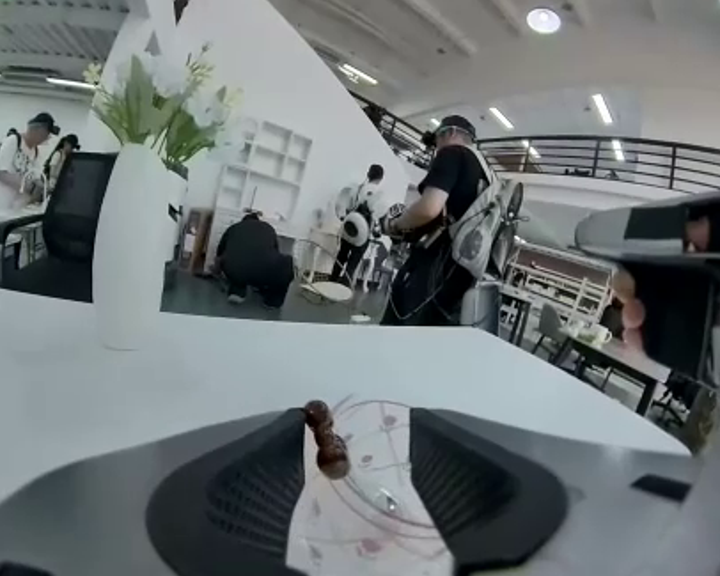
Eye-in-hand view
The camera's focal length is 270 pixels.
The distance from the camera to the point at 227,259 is 214 cm.
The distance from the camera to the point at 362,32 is 581 cm.
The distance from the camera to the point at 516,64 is 491 cm.
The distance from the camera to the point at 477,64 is 578 cm.
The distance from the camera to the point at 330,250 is 423 cm.
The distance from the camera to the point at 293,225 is 376 cm.
